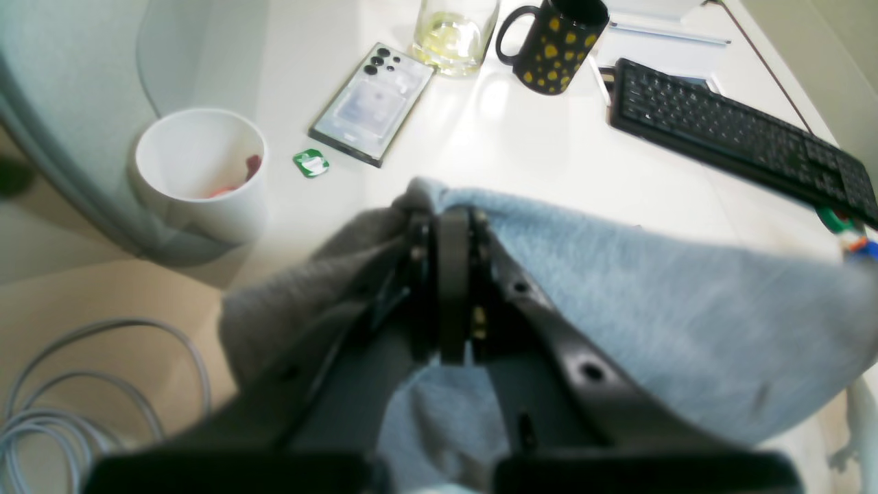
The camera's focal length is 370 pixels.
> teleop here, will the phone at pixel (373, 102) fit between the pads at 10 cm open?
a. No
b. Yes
b
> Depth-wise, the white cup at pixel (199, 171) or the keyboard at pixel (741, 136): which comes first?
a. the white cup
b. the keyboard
a
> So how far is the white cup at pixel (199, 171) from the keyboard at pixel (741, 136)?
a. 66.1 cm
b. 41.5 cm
a
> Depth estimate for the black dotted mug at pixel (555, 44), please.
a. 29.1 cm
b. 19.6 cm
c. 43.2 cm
c
